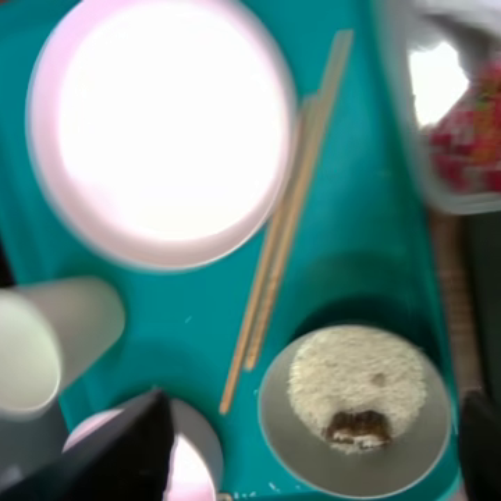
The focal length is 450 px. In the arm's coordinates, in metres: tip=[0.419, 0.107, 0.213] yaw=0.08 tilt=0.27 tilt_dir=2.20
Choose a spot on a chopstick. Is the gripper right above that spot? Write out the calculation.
Chopstick: pixel (319, 105)
Where the gripper would land: (361, 237)
Offset right in the picture: about -0.029 m
Offset up in the picture: about 0.086 m
Picture right, in the arm's axes = (cos(yaw), sin(yaw)) = (cos(0.08), sin(0.08)) = (0.997, 0.080)
Picture up, in the arm's axes = (-sin(yaw), cos(yaw)) = (-0.080, 0.997)
Move = offset right * picture right + offset up * picture up = -0.029 * (0.997, 0.080) + 0.086 * (-0.080, 0.997) = (-0.036, 0.083) m
Goal = tip + move = (0.419, 0.107) + (-0.036, 0.083) = (0.383, 0.190) m
Length of the move = sqrt((-0.036)^2 + 0.083^2) = 0.090 m
Lined up (within 0.02 m)? 0.090 >= 0.02, so no
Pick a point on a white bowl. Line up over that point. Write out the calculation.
White bowl: pixel (160, 98)
Where the gripper would land: (361, 237)
Offset right in the picture: about -0.139 m
Offset up in the picture: about 0.091 m
Picture right, in the arm's axes = (cos(yaw), sin(yaw)) = (cos(0.08), sin(0.08)) = (0.997, 0.080)
Picture up, in the arm's axes = (-sin(yaw), cos(yaw)) = (-0.080, 0.997)
Move = offset right * picture right + offset up * picture up = -0.139 * (0.997, 0.080) + 0.091 * (-0.080, 0.997) = (-0.146, 0.080) m
Goal = tip + move = (0.419, 0.107) + (-0.146, 0.080) = (0.273, 0.187) m
Length of the move = sqrt((-0.146)^2 + 0.080^2) = 0.166 m
Lined up before the move (within 0.02 m)? 0.166 >= 0.02, so no
